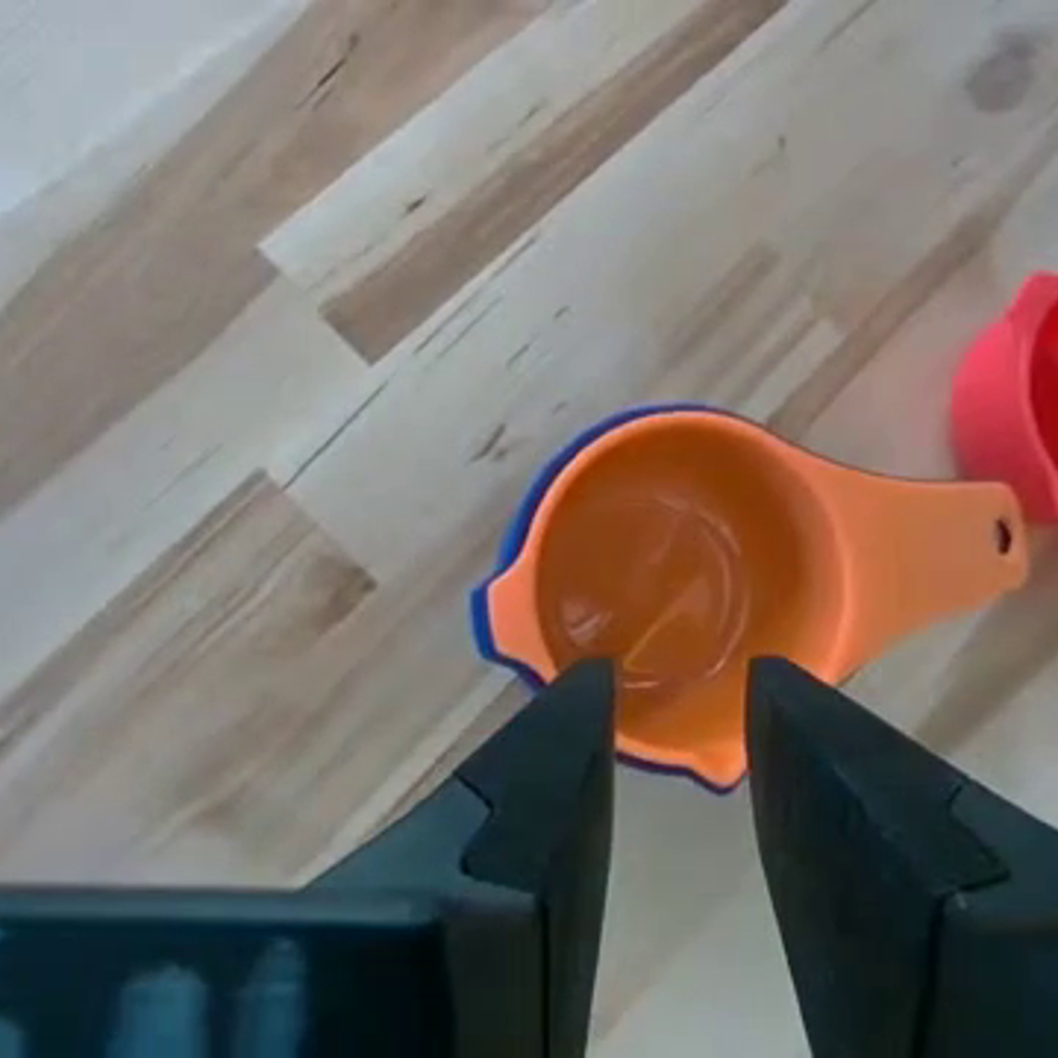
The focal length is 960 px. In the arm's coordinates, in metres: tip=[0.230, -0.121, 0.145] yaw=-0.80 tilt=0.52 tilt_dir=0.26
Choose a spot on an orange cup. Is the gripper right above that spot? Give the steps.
Orange cup: pixel (689, 577)
Where the gripper would land: (489, 663)
Offset right in the image ≈ 0.053 m
Offset up in the image ≈ 0.023 m
Image right, in the arm's axes = (cos(yaw), sin(yaw)) = (cos(-0.80), sin(-0.80)) = (0.697, -0.717)
Image up, in the arm's axes = (-sin(yaw), cos(yaw)) = (0.717, 0.697)
Move = offset right * image right + offset up * image up = 0.053 * (0.697, -0.717) + 0.023 * (0.717, 0.697) = (0.053, -0.022) m
Goal = tip + move = (0.230, -0.121) + (0.053, -0.022) = (0.283, -0.143) m
Length of the move = sqrt(0.053^2 + (-0.022)^2) = 0.057 m
Lined up (within 0.02 m)? 0.057 >= 0.02, so no
